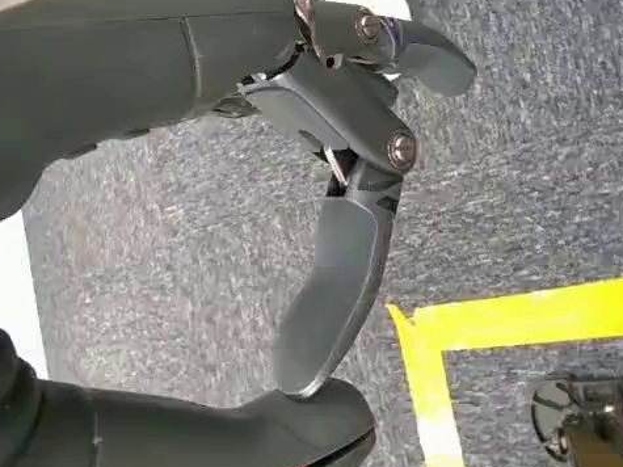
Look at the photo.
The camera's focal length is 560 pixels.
1. Is the spot at (379, 396) less than 0.5 meters out from the lens?
A. No
B. Yes
A. No
2. Would the spot at (110, 177) be more than 0.9 meters from the camera in this shot?
A. Yes
B. No
A. Yes
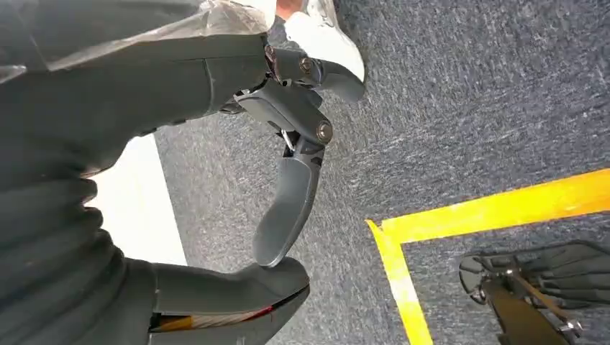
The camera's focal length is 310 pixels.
3. Is the spot at (528, 271) less than 0.2 meters out from the lens?
A. Yes
B. No
B. No
4. Would the spot at (144, 182) be more than 0.9 meters from the camera in this shot?
A. No
B. Yes
B. Yes
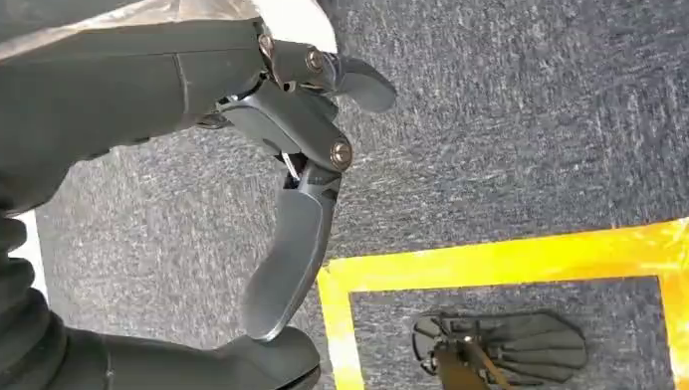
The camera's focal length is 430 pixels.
5. Is the spot at (450, 250) less than 0.4 meters out from the lens?
A. No
B. Yes
A. No
6. Would the spot at (114, 197) be more than 0.6 meters from the camera in this shot?
A. No
B. Yes
B. Yes
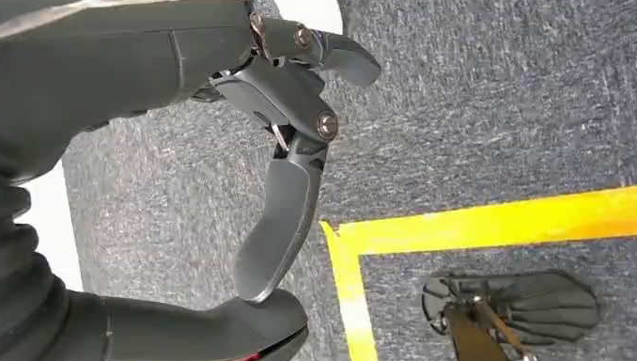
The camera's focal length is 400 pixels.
7. Is the spot at (397, 237) less than 1.6 meters out from the lens?
A. Yes
B. No
A. Yes
8. Would the spot at (202, 132) be more than 0.6 meters from the camera in this shot?
A. Yes
B. No
A. Yes
